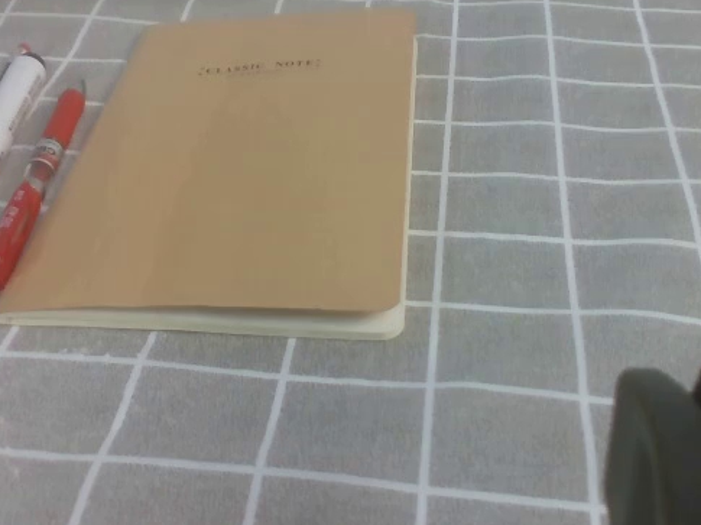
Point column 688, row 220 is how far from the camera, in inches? Approx. 12.9 inches
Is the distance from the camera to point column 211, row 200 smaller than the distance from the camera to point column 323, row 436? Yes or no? No
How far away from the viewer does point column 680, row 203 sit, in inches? Approx. 13.2 inches
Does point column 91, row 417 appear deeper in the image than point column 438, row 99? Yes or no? No
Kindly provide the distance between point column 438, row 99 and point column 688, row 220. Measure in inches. Approx. 4.8 inches
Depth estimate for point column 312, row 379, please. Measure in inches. Approx. 10.9 inches
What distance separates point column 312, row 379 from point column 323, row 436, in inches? Approx. 0.9 inches
